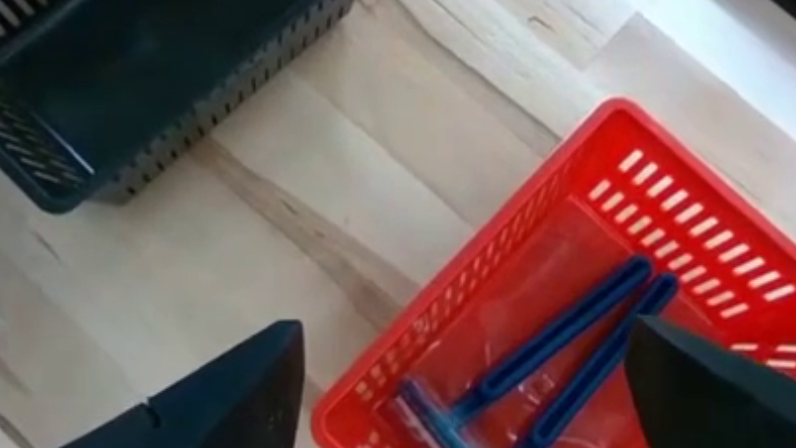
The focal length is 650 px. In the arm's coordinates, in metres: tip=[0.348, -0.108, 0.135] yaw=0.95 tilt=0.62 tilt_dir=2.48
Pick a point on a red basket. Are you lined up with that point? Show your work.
Red basket: at (781, 288)
Where the gripper would land, going straight down: (437, 390)
Gap right in the picture ~ 0.120 m
Gap up in the picture ~ 0.034 m
Picture right, in the arm's axes = (cos(yaw), sin(yaw)) = (cos(0.95), sin(0.95)) = (0.582, 0.813)
Picture up, in the arm's axes = (-sin(yaw), cos(yaw)) = (-0.813, 0.582)
Move = gap right * picture right + gap up * picture up = 0.120 * (0.582, 0.813) + 0.034 * (-0.813, 0.582) = (0.042, 0.117) m
Goal = tip + move = (0.348, -0.108) + (0.042, 0.117) = (0.390, 0.009) m
Length of the move = sqrt(0.042**2 + 0.117**2) = 0.124 m
Lined up (within 0.02 m)? 0.124 >= 0.02, so no
